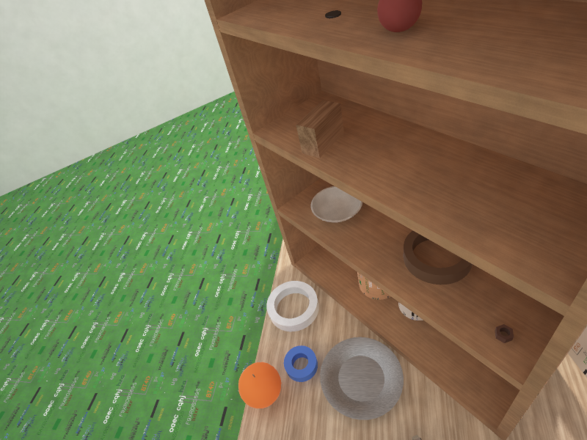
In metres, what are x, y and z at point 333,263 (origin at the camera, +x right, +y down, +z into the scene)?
(0.090, 0.099, 0.857)

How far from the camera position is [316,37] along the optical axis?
39.3 cm

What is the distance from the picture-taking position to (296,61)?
618 millimetres

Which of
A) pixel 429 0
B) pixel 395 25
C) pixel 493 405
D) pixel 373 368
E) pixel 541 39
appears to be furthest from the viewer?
pixel 373 368

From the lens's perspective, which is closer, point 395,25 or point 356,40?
point 395,25

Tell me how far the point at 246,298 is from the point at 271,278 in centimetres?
14.1

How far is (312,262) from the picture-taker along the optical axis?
872 millimetres

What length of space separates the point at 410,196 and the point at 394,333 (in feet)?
1.175

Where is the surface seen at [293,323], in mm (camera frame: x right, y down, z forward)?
(-1, 209, 763)

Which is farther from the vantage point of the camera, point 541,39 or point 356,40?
point 356,40

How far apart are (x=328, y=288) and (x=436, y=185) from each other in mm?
413

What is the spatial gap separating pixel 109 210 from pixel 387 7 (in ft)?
7.463

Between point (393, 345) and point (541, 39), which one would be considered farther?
point (393, 345)

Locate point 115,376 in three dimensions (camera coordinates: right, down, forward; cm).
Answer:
(-70.4, 62.0, 149.9)

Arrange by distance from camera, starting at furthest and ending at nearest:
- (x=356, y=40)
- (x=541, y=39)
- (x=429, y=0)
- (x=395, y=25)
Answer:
(x=429, y=0), (x=356, y=40), (x=395, y=25), (x=541, y=39)

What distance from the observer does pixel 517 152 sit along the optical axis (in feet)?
1.506

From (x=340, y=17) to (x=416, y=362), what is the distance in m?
0.564

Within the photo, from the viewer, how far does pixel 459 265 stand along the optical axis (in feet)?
1.822

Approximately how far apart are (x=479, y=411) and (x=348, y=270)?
13.77 inches

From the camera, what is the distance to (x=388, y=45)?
0.344 meters

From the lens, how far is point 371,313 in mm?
753

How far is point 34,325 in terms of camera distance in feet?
5.797

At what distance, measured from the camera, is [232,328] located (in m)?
1.546
